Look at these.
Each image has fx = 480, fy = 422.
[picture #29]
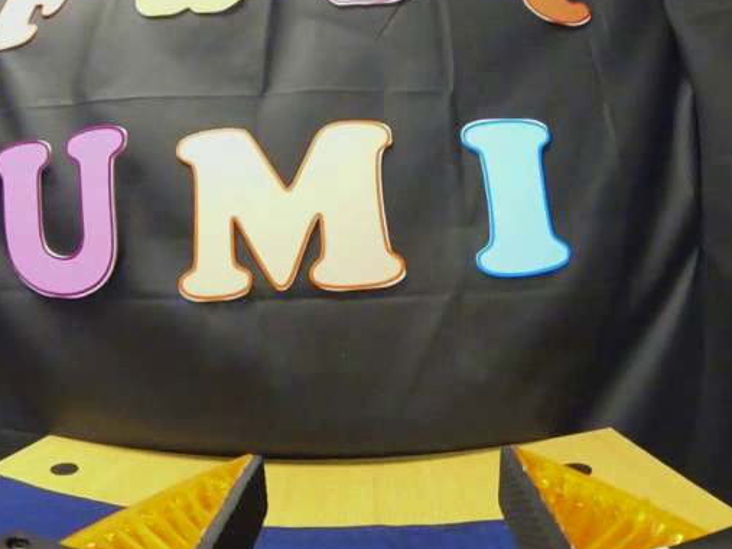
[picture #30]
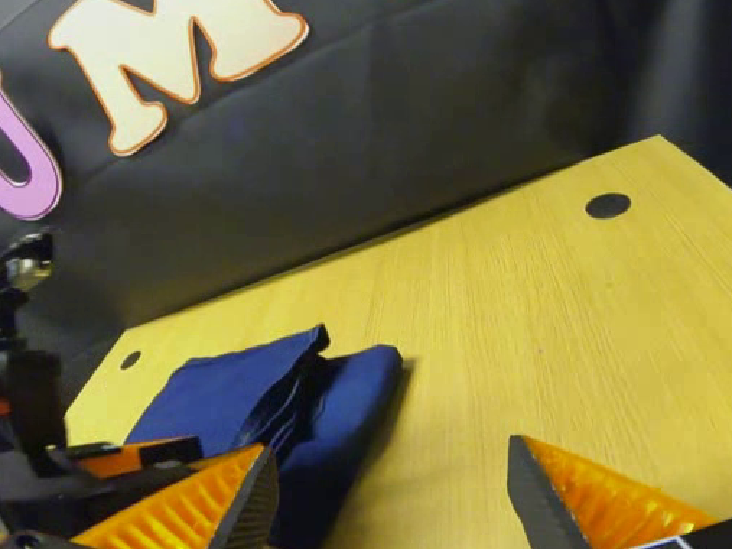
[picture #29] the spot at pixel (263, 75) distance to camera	0.757 m
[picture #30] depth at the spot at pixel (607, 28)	0.472 m
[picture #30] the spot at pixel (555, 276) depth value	0.456 m
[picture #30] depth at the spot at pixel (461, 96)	0.554 m
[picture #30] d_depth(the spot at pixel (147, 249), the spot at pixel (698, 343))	0.466 m
